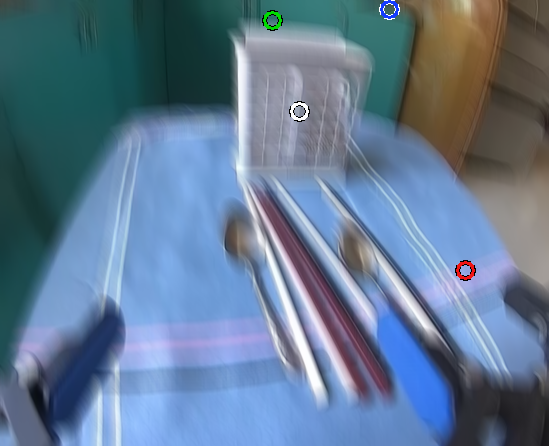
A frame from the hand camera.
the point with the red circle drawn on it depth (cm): 28.2
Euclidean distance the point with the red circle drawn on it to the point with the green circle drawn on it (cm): 139.2
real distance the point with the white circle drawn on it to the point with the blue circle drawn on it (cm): 137.4
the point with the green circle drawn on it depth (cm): 122.3
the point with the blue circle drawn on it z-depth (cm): 116.1
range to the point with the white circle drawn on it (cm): 30.8
